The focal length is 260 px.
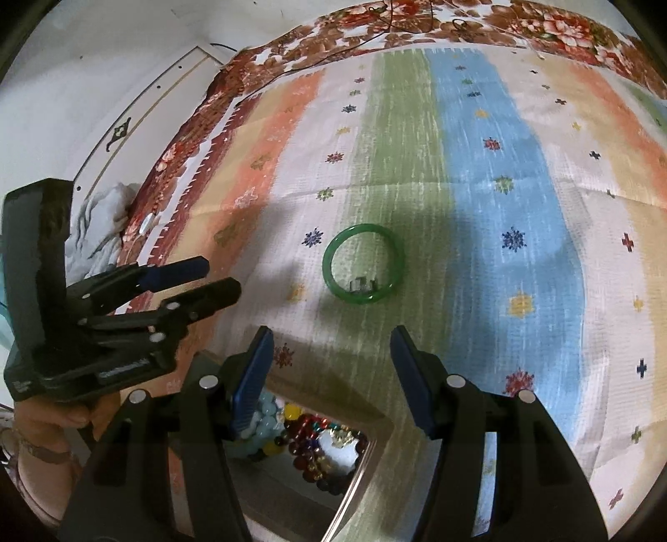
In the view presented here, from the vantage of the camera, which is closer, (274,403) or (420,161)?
(274,403)

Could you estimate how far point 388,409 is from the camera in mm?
167

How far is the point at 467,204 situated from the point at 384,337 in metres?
0.140

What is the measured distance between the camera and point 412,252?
21.1 cm

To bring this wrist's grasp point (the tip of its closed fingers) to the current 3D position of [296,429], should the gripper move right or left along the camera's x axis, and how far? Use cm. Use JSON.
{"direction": "left", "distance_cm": 3.1}

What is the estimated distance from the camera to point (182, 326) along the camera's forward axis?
0.117 meters

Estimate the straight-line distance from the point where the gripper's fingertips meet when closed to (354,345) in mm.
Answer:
75

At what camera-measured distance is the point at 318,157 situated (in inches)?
12.34

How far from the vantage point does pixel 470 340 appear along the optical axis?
16.2 cm

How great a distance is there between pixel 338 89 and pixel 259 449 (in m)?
0.538

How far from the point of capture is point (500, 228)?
0.185 m

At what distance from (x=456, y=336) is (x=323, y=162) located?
252 mm

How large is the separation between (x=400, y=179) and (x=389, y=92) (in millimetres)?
201

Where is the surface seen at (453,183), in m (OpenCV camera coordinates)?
(0.117, -0.084, 0.221)

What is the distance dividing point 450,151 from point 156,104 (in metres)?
1.020

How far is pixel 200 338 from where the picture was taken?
253mm

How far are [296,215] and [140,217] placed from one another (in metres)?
0.494

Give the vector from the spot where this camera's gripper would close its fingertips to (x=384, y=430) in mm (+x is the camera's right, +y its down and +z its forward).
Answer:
(35, 77, 24)

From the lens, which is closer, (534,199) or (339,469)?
(339,469)

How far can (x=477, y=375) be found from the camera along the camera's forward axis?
0.147 meters

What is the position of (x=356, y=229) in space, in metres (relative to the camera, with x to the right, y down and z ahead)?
(0.022, -0.039, 0.242)

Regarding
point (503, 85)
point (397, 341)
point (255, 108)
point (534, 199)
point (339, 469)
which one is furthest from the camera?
point (255, 108)

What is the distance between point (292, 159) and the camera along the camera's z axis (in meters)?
0.334

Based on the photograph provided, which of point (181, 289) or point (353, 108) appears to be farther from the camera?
point (353, 108)

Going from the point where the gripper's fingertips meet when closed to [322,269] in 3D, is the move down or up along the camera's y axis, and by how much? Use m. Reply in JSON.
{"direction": "up", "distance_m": 0.037}

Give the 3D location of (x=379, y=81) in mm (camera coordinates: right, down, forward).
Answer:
(79, -325, 351)

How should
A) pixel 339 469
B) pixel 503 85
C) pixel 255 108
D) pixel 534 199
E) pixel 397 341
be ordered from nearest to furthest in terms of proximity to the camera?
pixel 397 341 < pixel 339 469 < pixel 534 199 < pixel 503 85 < pixel 255 108
